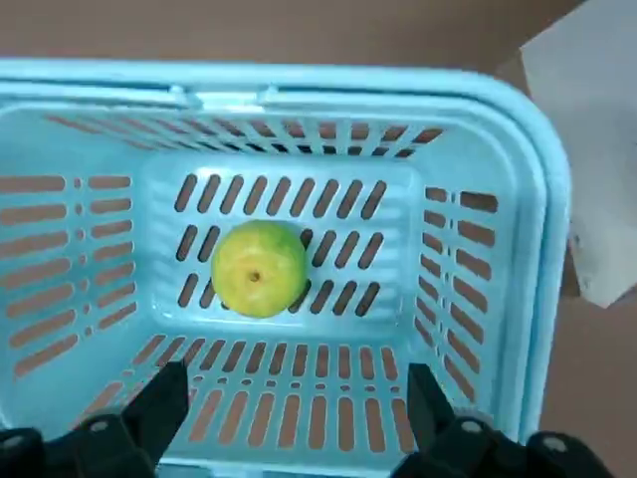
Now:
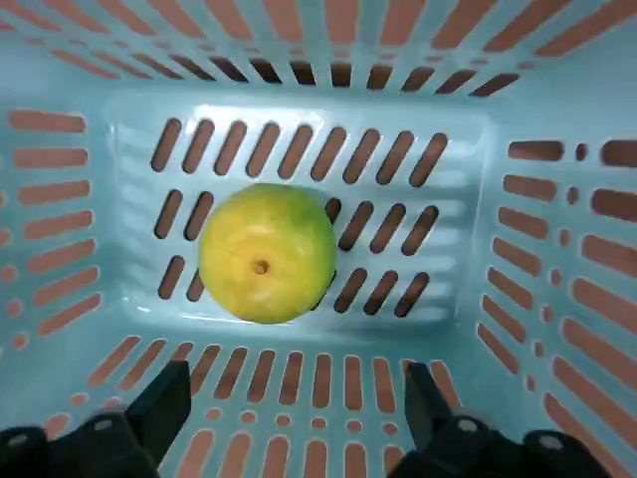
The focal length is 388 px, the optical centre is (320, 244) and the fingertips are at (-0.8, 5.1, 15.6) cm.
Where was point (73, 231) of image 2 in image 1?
[120, 256]
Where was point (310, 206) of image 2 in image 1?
[287, 235]
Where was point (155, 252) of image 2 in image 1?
[176, 271]
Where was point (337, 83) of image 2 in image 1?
[304, 151]
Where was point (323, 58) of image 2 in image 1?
[290, 139]
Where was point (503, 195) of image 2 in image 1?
[423, 224]
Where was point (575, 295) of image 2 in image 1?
[454, 287]
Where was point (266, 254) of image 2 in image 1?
[257, 267]
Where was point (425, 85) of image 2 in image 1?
[362, 152]
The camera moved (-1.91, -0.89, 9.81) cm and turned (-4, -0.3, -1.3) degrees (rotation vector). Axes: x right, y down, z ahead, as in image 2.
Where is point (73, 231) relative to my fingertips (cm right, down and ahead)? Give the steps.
Same point in image 1: (120, 256)
Lens distortion: small
With the camera's turn undone = (120, 256) rotated by (4, 0.3, 1.3) degrees = (123, 224)
Parallax in x = 123 - 73 = 50 px
Pixels from centre = 123 - 320 = -197 px
Depth = (focal length * move right - pixels from centre * move ahead) / parallax = (388 * (-1.91) - (-197) * 9.81) / 50 = (-741.08 - (-1932.57)) / 50 = 1191.49 / 50 = 23.8 cm
Right of the camera = (x - centre x) * depth / focal length = (73 - 320) * 23.8 / 388 = -15.2 cm
Down from the camera = (y - centre y) * depth / focal length = (231 - 244) * 23.8 / 388 = -0.8 cm
Offset = (right, down, depth) - fingertips = (-15.2, -0.8, 23.8) - (-0.8, 5.1, 15.6) = (-14.4, -5.9, 8.2) cm
If I closed now, would that point be between the fingertips? no
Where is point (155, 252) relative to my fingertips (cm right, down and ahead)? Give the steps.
Same point in image 1: (176, 271)
Lens distortion: small
With the camera's turn undone = (176, 271) rotated by (4, 0.3, 1.3) degrees = (178, 241)
Parallax in x = 178 - 155 = 23 px
Pixels from centre = 178 - 320 = -142 px
Depth = (focal length * move right - pixels from centre * move ahead) / parallax = (388 * (-1.91) - (-142) * 9.81) / 23 = (-741.08 - (-1393.02)) / 23 = 651.94 / 23 = 28.3 cm
Right of the camera = (x - centre x) * depth / focal length = (155 - 320) * 28.3 / 388 = -12.0 cm
Down from the camera = (y - centre y) * depth / focal length = (252 - 244) * 28.3 / 388 = 0.6 cm
Offset = (right, down, depth) - fingertips = (-12.0, 0.6, 28.3) - (-0.8, 5.1, 15.6) = (-11.2, -4.5, 12.7) cm
If I closed now, would that point be between the fingertips? no
